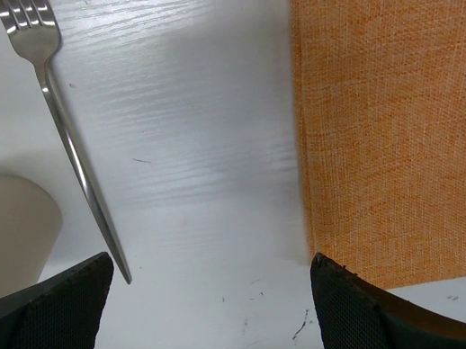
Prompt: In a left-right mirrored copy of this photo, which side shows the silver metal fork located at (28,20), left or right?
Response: Right.

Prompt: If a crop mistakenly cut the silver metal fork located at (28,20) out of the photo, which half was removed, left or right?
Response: Left.

